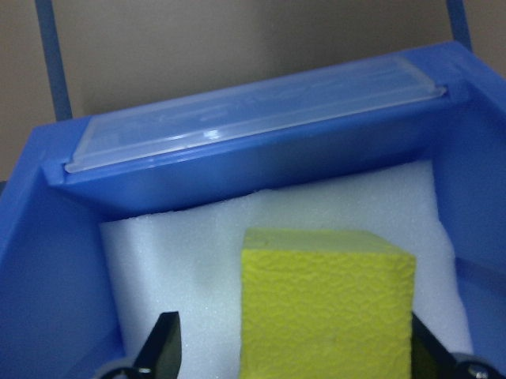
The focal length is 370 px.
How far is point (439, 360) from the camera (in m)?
0.108
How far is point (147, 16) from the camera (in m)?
0.219
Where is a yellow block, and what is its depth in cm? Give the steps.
Pixel: (327, 305)
Edge pixels: (241, 303), (412, 306)
Size in the image = √((412 - 241)² + (306 - 303)²) = 171 px
Real size ≈ 5.7 cm
Depth = focal length · real size / size in the image = 370 · 5.7 / 171 = 12.3 cm
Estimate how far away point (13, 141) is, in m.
0.221
